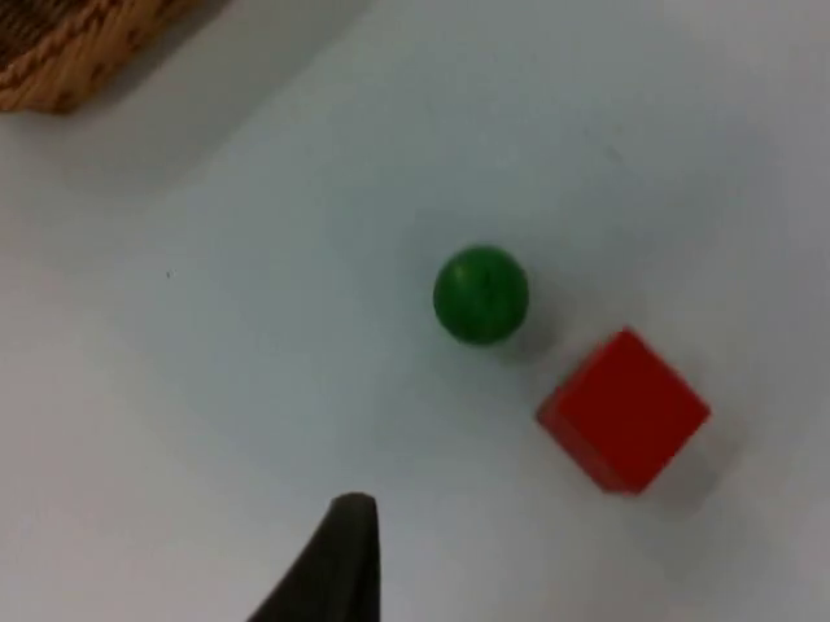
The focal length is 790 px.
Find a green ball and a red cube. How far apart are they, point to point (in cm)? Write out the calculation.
Green ball: at (483, 292), depth ≈ 34.3 cm
Red cube: at (624, 414), depth ≈ 32.0 cm
Gap in the image plane ≈ 7.5 cm
Depth gap = 34.3 - 32.0 = 2.3 cm
Straight-line distance = sqrt(gap in the image plane^2 + depth gap^2) = sqrt(7.5^2 + 2.3^2) = 7.8 cm
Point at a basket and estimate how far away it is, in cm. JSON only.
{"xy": [61, 46], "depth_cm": 33.0}
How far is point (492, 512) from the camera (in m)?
0.36
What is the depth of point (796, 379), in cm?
38.1
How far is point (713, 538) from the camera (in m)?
0.37
